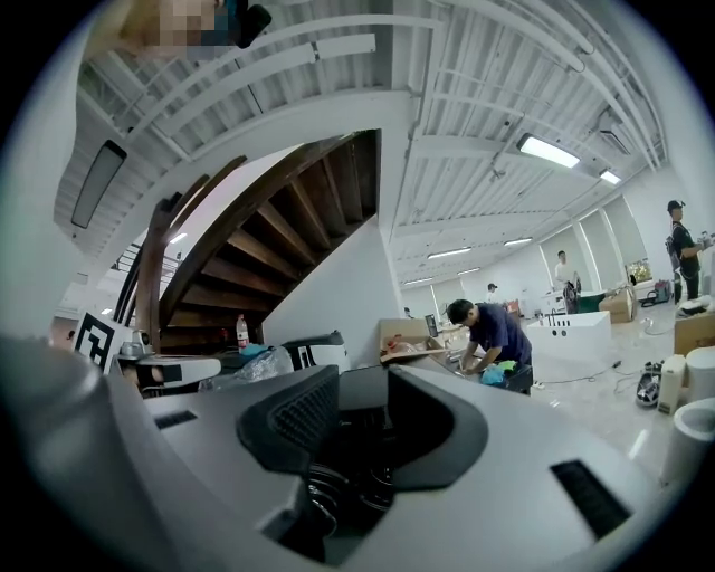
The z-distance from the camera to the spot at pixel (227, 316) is 1.48 meters.
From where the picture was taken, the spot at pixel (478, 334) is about 1.33 meters away.
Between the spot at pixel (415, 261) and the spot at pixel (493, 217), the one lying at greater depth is the spot at pixel (415, 261).
